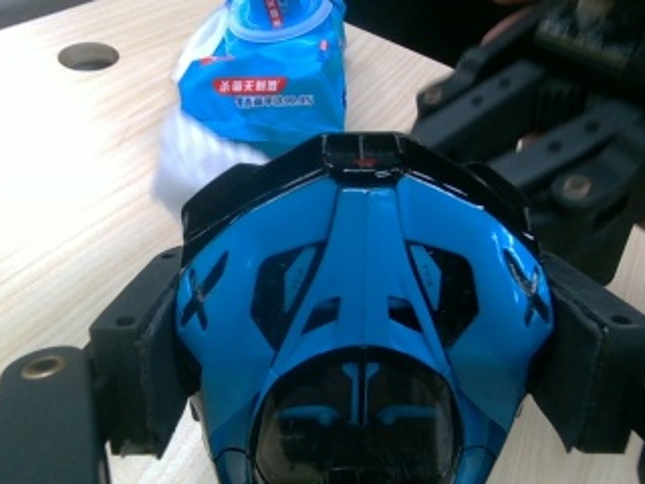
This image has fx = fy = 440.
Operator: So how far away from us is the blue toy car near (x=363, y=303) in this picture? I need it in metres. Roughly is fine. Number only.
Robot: 0.07
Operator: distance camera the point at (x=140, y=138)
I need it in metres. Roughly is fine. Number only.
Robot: 0.32
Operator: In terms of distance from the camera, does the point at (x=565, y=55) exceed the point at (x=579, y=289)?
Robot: yes
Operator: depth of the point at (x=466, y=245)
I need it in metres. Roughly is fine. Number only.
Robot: 0.07
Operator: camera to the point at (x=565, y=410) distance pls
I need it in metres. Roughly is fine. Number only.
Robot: 0.07
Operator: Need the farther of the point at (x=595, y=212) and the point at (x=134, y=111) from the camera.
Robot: point at (x=134, y=111)
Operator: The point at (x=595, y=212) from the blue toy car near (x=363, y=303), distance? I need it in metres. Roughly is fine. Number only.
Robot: 0.06
